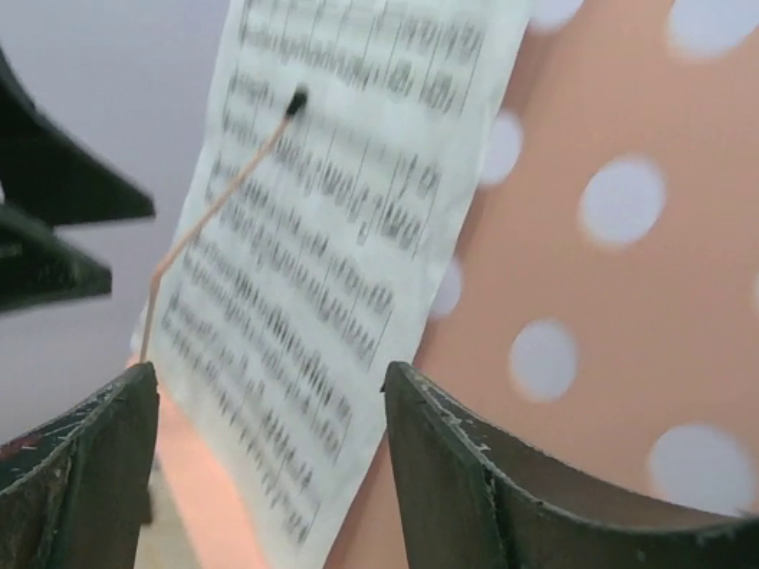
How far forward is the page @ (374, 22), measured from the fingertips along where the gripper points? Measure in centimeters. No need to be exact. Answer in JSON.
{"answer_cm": 14}
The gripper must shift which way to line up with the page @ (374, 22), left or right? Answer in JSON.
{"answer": "right"}
